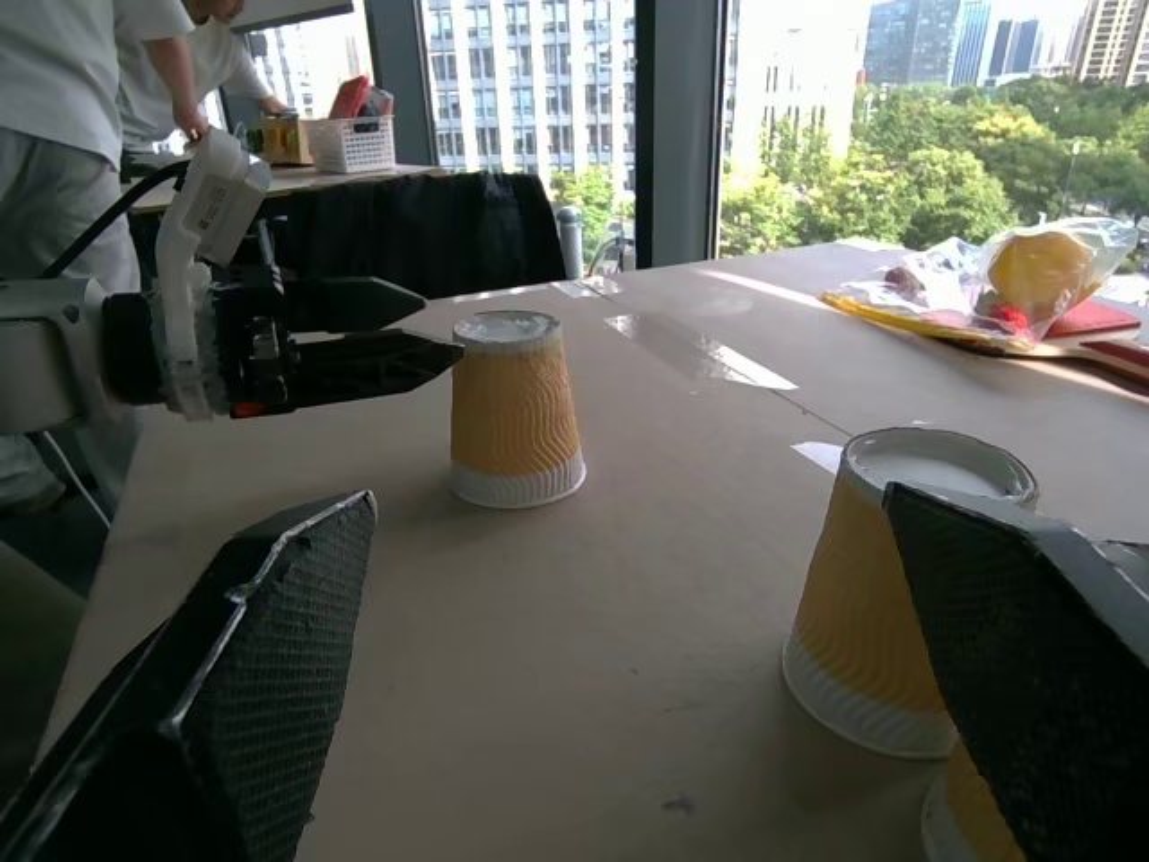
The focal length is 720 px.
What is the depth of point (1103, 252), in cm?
52.3
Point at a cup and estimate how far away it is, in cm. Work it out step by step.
Pixel: (516, 448)
Edge pixels: (518, 311), (518, 507)
Size in pixels = 507 − 311 = 196 px
Real size ≈ 9.9 cm
Distance = focal length × real size / size in pixels = 720 × 9.9 / 196 = 36.4 cm
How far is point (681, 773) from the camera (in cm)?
22.2
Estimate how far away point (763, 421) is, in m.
0.437
